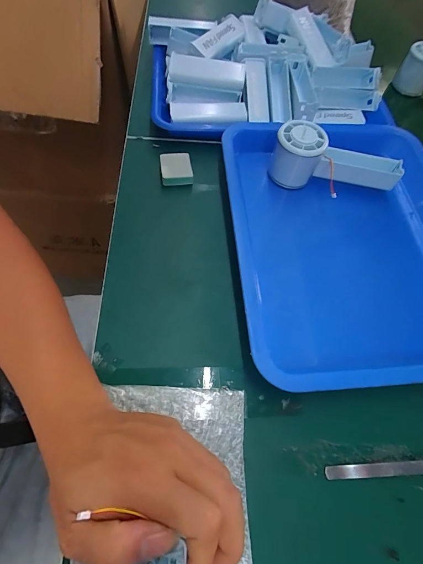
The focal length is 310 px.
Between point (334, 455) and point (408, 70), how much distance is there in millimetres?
588

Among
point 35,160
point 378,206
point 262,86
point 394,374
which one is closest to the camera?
point 394,374

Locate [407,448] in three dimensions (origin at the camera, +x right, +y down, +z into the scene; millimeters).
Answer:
(168, 142, 268)

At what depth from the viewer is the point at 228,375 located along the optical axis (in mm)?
285

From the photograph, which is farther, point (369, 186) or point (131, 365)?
point (369, 186)

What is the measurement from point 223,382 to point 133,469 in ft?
0.390

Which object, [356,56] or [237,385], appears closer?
[237,385]

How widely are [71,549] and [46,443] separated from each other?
0.071m

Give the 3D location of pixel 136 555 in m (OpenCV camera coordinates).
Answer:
(-0.038, 0.139, 0.159)

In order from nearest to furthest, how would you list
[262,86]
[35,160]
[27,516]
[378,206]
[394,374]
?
[394,374] < [27,516] < [378,206] < [262,86] < [35,160]

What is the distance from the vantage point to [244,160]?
416 millimetres

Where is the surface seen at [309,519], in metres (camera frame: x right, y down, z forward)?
(0.075, 0.182, 0.240)

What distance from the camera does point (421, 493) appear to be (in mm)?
256

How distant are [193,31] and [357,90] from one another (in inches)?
9.86

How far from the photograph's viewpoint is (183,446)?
203 mm

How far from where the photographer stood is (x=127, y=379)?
0.276m

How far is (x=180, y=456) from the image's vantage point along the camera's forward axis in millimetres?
194

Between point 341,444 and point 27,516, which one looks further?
point 27,516

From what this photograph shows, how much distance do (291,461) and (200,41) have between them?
50.6cm

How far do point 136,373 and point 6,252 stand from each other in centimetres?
15.6

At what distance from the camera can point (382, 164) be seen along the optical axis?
1.216ft

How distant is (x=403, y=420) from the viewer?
28.3 cm

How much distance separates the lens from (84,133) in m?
0.670
